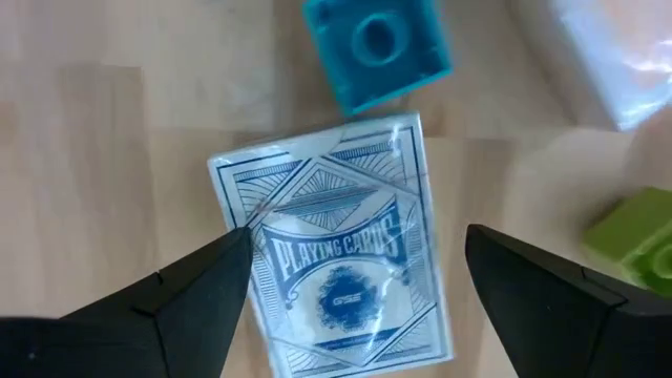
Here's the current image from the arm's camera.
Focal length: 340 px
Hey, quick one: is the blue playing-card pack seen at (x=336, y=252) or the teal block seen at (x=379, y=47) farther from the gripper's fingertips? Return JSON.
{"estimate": "teal block"}
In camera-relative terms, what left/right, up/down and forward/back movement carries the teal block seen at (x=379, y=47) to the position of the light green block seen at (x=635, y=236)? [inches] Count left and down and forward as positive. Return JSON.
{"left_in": -3.5, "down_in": 2.2, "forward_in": 0.7}
